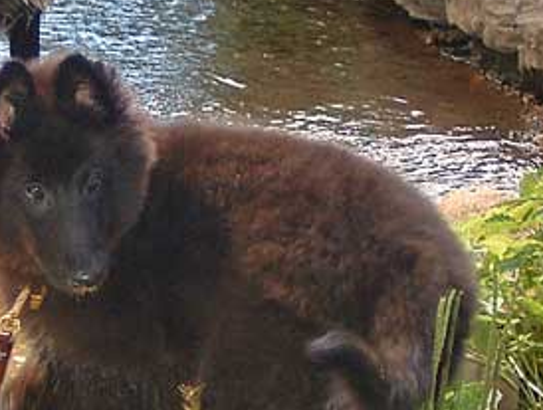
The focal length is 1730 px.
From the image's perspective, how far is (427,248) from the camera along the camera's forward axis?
1906mm

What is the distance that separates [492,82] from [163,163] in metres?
1.21

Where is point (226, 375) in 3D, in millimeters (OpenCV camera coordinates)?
(-50, 192, 1955)

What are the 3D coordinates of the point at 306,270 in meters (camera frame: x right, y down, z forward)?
(0.04, 0.07, 1.93)

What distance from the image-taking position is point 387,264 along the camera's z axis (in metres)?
1.90

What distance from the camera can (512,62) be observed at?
10.2 ft

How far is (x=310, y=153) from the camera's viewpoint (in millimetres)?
2017

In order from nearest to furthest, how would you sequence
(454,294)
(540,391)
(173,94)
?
1. (454,294)
2. (540,391)
3. (173,94)

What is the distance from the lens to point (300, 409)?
1.92m

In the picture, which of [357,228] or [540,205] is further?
[540,205]

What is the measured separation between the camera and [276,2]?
3.27 metres

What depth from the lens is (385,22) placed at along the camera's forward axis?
3.34 m

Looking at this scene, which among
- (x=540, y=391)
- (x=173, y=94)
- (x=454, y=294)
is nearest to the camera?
(x=454, y=294)

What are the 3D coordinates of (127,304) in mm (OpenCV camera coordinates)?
(-167, 115, 2005)

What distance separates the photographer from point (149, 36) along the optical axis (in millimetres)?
3022

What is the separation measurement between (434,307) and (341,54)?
127 centimetres

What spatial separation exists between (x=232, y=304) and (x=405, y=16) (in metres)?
1.56

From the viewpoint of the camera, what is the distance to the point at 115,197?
6.47ft

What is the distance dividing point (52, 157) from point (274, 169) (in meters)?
0.26

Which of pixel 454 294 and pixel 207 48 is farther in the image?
pixel 207 48

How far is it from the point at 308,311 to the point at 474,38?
4.70ft

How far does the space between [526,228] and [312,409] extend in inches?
23.0

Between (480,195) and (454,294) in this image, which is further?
(480,195)
